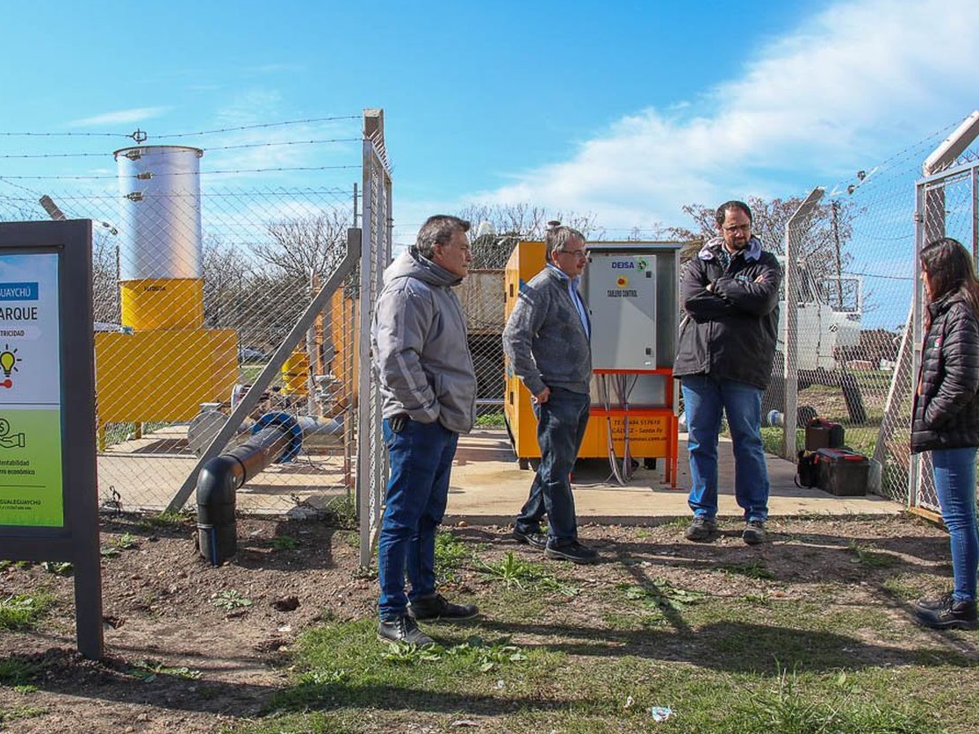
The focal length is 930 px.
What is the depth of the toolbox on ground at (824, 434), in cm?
773.8
